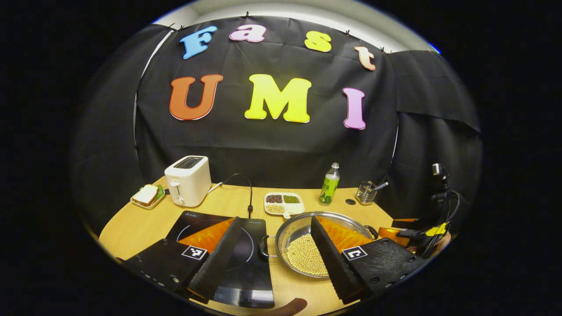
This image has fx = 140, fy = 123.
* **deeper object, the induction cooktop at pixel x=246, y=263 vs the pot at pixel x=305, y=253:** pot
* **viewer distance to the spot at pixel x=273, y=189 (millimetres):** 668
* **3D distance between the induction cooktop at pixel x=246, y=263 and the pot at pixel x=305, y=253 (millimetres):** 146
* **the spot at pixel x=300, y=248 distance from lens (millimetres):** 288
* **camera-to-spot at pixel x=177, y=172 distance (millimetres):** 382
* **depth reading for the spot at pixel x=363, y=163 (millimetres):** 822
* **direct distance the spot at pixel x=274, y=71–the spot at pixel x=177, y=172 (millimetres):** 722
* **measured depth of the spot at pixel x=191, y=75 (millimetres):** 525
